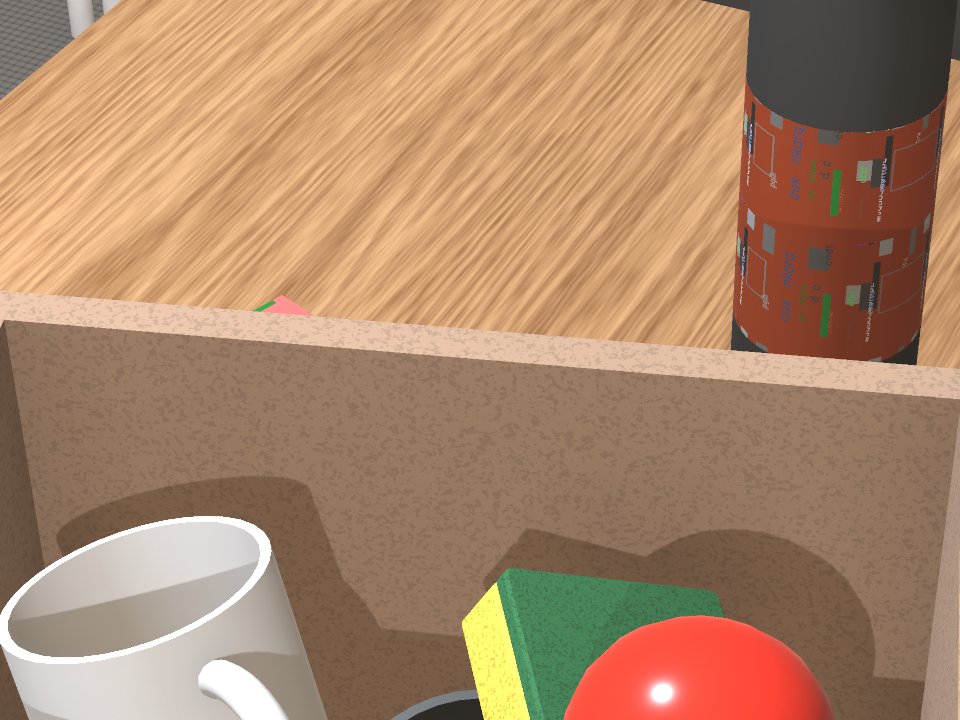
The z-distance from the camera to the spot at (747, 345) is 1023mm.
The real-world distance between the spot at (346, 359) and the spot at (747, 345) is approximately 331mm.
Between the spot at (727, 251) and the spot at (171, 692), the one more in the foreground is the spot at (171, 692).
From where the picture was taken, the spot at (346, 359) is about 726mm away.
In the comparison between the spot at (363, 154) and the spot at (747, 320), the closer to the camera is the spot at (747, 320).
